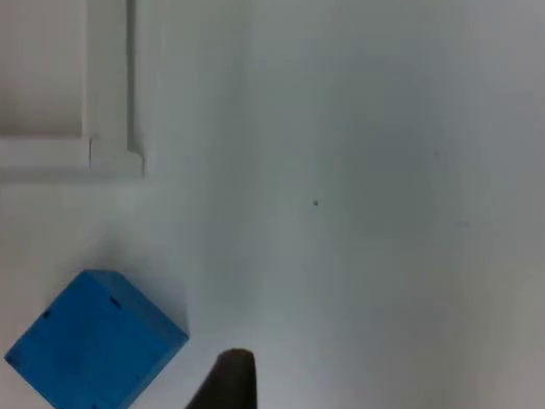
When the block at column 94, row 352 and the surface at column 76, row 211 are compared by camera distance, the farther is the surface at column 76, row 211.
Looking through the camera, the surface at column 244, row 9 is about 33.0 cm away.
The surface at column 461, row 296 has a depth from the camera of 30.2 cm.
